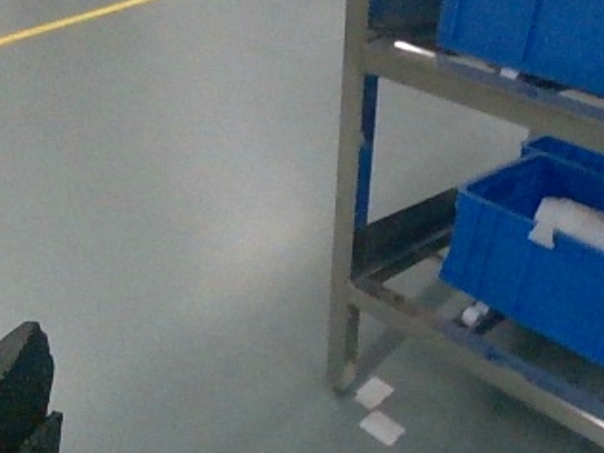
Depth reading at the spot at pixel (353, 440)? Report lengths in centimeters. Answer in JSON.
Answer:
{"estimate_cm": 135}
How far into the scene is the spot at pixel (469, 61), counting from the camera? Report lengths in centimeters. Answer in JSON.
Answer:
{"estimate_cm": 102}
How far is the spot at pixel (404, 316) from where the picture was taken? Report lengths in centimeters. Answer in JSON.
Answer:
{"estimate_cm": 120}
